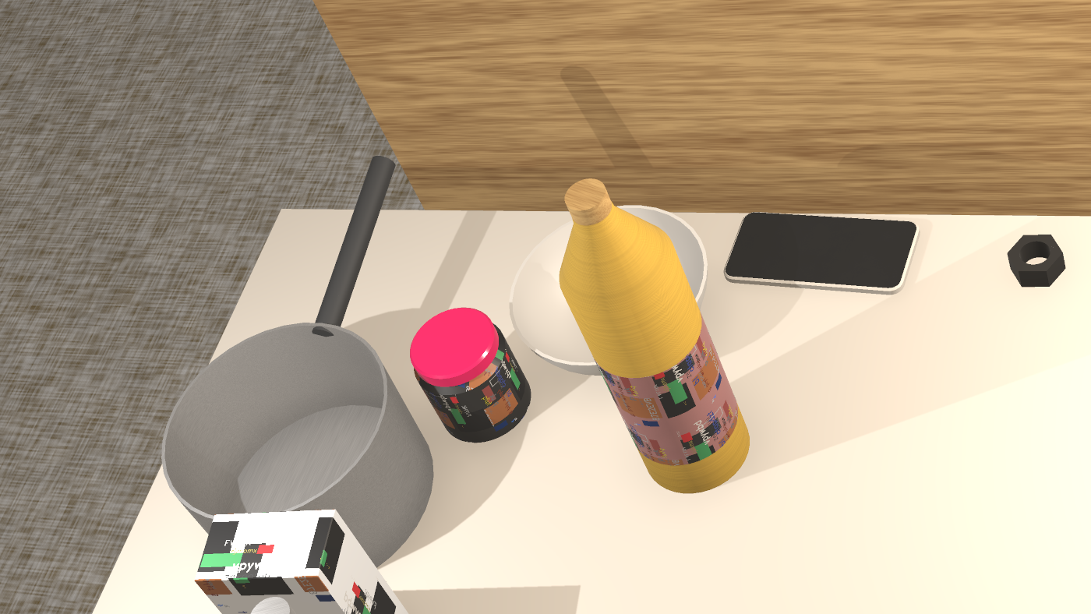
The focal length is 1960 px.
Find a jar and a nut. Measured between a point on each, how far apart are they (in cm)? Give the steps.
Jar: at (470, 375), depth ≈ 160.6 cm
Nut: at (1035, 250), depth ≈ 160.6 cm
Gap across the image ≈ 47.3 cm
Depth gap = 160.6 - 160.6 = 0.0 cm
Straight-line distance = sqrt(gap across the image^2 + depth gap^2) = sqrt(47.3^2 + 0.0^2) = 47.3 cm
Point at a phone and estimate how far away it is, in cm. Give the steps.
Location: (823, 252)
Opposite edges: (732, 247), (911, 258)
Size in the image = sqrt((911 - 732)^2 + (258 - 247)^2) = 179 px
Physical size ≈ 15.9 cm
Depth = focal length * physical size / size in the image = 1960 * 15.9 / 179 = 174.1 cm
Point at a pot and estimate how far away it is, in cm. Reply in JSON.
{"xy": [305, 418], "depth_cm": 174.8}
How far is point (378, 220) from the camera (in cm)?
188.9
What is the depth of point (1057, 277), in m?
1.591
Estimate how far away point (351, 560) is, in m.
1.473
